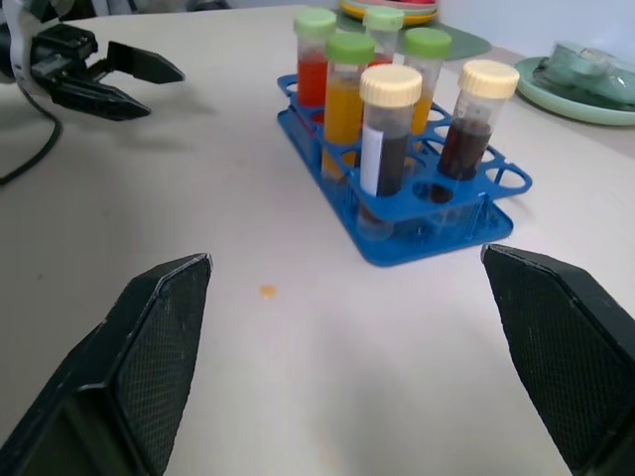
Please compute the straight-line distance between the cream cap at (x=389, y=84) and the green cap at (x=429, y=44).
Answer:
96 millimeters.
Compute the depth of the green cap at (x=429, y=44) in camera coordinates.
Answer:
273 millimeters.
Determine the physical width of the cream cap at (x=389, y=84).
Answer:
32 millimeters.
